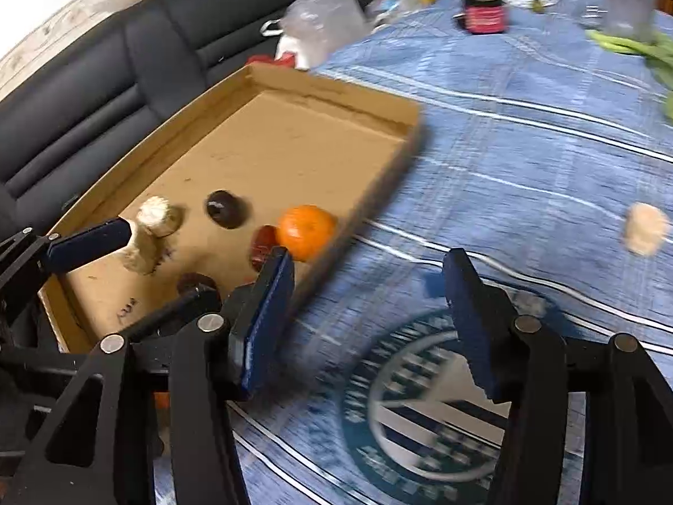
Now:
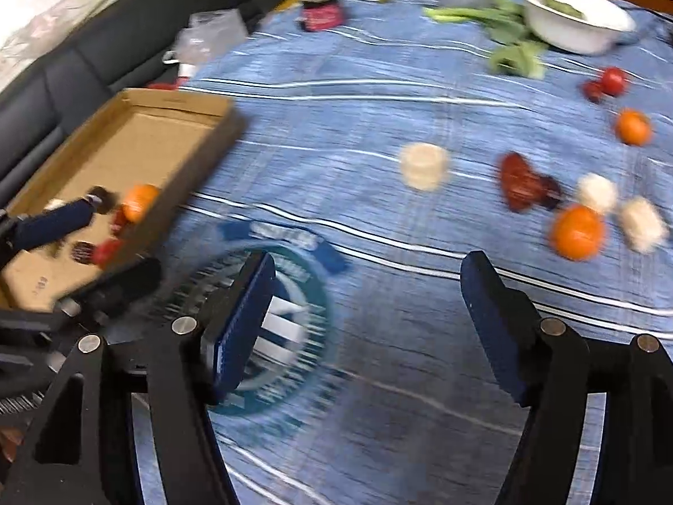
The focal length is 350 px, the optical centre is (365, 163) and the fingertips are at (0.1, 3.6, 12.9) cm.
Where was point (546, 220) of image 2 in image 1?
out of view
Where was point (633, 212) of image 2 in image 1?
out of view
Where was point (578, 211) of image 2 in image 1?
out of view
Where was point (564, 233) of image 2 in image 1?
out of view
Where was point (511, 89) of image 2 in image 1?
out of view
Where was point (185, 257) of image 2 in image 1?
[373, 312]
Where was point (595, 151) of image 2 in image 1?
out of view
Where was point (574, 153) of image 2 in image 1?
out of view
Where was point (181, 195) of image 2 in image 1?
[358, 225]
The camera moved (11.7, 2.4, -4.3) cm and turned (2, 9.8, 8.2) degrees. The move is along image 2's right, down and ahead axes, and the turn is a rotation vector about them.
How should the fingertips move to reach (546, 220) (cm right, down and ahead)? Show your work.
Match in image 1: out of view, so can't triangulate
Depth by eye ~ 20.7 cm
Right of the camera ~ 11.9 cm
Down from the camera ~ 3.8 cm
Offset = (right, down, depth) - fingertips = (11.9, 3.8, 20.7) - (0.1, 3.6, 12.9) = (11.8, 0.2, 7.8) cm
Between the fingers? no
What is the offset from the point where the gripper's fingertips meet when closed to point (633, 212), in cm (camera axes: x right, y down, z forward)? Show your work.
Match in image 1: out of view, so can't triangulate
Depth by eye ~ 17.2 cm
Right of the camera ~ 17.0 cm
Down from the camera ~ 3.1 cm
Offset = (right, down, depth) - fingertips = (17.0, 3.1, 17.2) - (0.1, 3.6, 12.9) = (16.9, -0.5, 4.3) cm
Between the fingers? no
